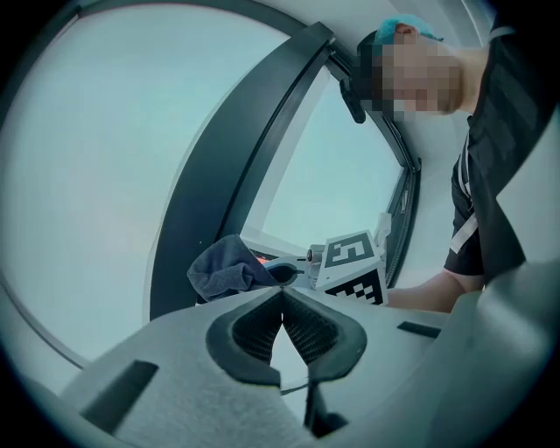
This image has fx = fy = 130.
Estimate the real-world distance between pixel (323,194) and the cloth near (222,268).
Just about 446 millimetres.
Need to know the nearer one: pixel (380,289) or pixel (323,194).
Pixel (380,289) sits closer.
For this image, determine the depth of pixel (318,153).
Roughly 438 millimetres.
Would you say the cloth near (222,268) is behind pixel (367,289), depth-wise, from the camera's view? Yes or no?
yes
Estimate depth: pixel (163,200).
Its depth is about 258 millimetres.
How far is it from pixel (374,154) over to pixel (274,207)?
That's roughly 586 millimetres.
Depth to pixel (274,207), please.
It's roughly 436 millimetres from the lens.
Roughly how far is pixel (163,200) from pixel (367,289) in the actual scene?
About 412 millimetres.
